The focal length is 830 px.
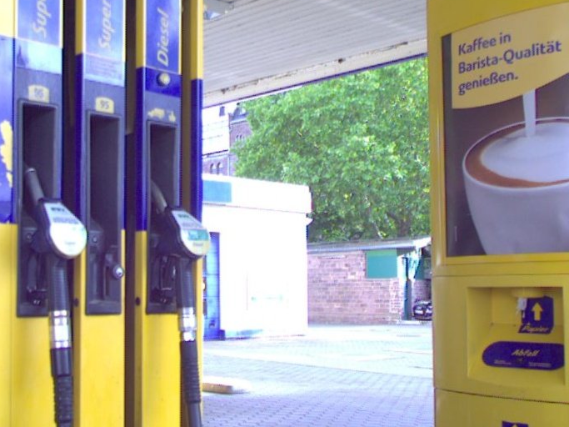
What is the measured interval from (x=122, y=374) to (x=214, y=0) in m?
8.86

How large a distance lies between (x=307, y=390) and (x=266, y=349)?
8.79 metres

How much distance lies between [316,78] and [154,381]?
5420 millimetres

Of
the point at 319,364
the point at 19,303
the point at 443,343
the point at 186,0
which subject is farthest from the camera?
the point at 19,303

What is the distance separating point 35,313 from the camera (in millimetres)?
20007

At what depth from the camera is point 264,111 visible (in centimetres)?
4137

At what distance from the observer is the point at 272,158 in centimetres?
4426

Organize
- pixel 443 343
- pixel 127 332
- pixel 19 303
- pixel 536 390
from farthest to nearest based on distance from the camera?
pixel 19 303
pixel 536 390
pixel 127 332
pixel 443 343

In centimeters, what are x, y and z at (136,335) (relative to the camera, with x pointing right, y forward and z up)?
(-188, 1034, -149)

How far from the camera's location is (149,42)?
1.92 m

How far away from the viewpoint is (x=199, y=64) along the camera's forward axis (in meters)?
1.78

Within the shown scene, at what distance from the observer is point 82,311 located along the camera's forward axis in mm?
19696

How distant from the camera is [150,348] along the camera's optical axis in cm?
1049

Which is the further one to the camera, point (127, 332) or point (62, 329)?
point (62, 329)

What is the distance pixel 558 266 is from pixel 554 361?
1597 centimetres

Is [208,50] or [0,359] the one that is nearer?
[208,50]

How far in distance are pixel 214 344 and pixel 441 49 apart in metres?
18.0

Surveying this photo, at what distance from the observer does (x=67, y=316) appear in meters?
19.4

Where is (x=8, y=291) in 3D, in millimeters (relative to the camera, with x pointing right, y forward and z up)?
(-7248, 20912, -1956)

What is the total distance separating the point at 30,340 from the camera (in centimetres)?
1987

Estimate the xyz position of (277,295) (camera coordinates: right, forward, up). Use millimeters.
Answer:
(-266, 25010, -2369)

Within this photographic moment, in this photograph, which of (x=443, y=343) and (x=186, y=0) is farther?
(x=443, y=343)

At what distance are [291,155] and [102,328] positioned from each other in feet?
92.3
